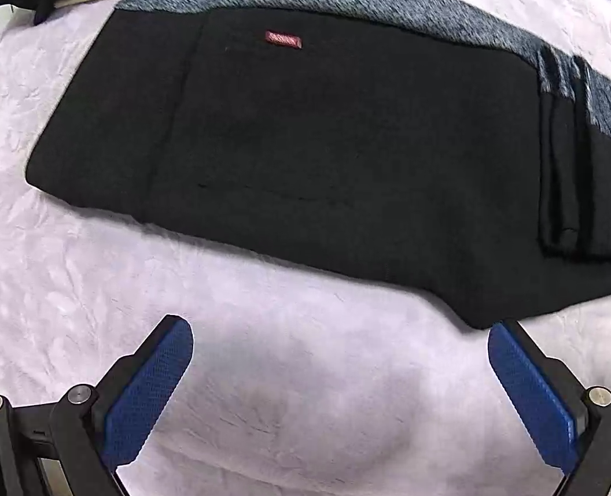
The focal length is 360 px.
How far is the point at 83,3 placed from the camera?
0.729ft

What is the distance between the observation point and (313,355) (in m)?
0.198

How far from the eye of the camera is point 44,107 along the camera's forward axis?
214mm

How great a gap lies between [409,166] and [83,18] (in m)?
0.305

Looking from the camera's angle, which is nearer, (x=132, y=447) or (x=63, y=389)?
(x=132, y=447)

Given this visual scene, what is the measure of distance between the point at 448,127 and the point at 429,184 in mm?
41

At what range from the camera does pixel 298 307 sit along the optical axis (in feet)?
0.666

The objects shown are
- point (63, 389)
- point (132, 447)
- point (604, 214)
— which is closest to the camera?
point (132, 447)

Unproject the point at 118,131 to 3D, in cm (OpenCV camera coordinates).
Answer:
(-12.2, -7.1, 19.7)

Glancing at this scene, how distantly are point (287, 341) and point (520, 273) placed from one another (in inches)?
5.73

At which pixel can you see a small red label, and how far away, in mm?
[283, 39], 199 mm

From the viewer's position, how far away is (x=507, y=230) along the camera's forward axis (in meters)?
0.195

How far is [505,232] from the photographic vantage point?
0.639 ft

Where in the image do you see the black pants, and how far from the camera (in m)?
(365, 167), 0.202 m

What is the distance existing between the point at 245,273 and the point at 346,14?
178 millimetres

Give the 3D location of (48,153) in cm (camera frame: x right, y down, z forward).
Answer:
(-17.6, -5.7, 18.9)

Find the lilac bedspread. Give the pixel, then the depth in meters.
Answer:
(277, 399), 0.194 meters

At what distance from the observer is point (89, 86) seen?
199mm

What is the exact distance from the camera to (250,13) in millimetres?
196
